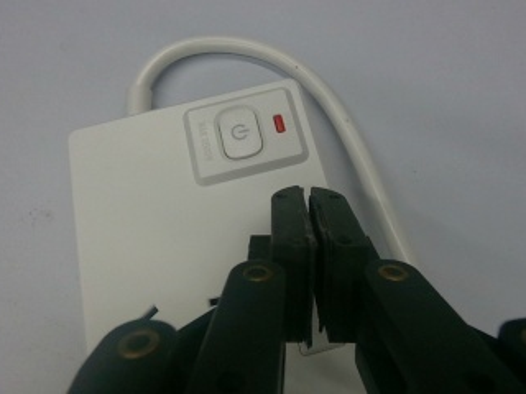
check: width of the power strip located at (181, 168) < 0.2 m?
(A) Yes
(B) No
(A)
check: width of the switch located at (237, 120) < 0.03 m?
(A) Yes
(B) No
(A)
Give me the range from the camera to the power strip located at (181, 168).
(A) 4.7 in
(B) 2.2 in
(A)
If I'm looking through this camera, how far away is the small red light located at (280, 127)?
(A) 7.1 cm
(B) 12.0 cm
(B)
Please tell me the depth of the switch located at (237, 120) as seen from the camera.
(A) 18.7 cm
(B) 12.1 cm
(B)
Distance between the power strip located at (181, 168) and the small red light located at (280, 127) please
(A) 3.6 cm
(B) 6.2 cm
(A)
